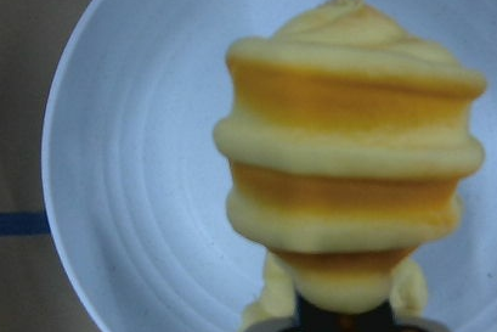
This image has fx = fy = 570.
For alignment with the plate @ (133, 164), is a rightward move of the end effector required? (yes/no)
no
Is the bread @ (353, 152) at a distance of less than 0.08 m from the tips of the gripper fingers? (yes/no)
yes
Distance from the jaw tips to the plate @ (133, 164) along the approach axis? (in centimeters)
5.7 cm
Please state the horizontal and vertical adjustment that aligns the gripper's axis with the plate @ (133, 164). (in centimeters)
7.3 cm to the left; 2.4 cm up
